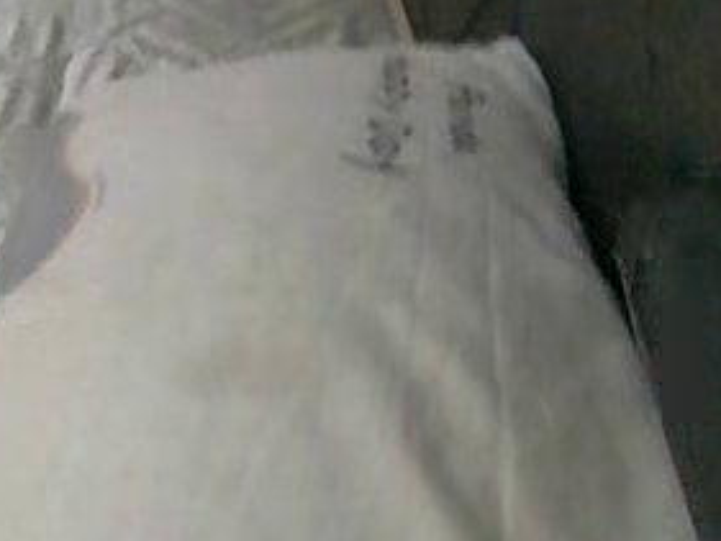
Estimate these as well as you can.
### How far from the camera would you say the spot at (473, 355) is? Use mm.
Estimated at 408 mm.

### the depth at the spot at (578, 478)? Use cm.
Maybe 37.7 cm.

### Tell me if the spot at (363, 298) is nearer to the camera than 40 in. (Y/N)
Y.

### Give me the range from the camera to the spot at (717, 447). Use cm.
Around 9.4 cm.

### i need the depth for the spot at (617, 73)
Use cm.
Maybe 56.8 cm.

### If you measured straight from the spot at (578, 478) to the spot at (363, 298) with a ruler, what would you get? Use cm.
I get 10.4 cm.

